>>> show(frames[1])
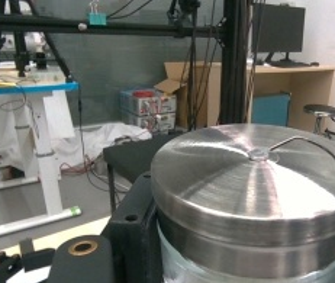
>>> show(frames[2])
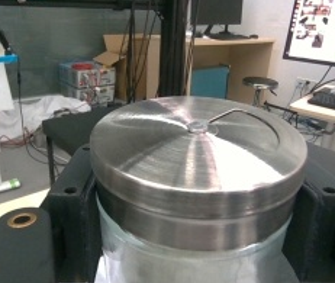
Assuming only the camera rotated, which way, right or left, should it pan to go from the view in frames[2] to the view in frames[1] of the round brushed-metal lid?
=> Left
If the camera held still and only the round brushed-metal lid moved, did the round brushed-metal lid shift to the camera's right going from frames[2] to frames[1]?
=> Yes
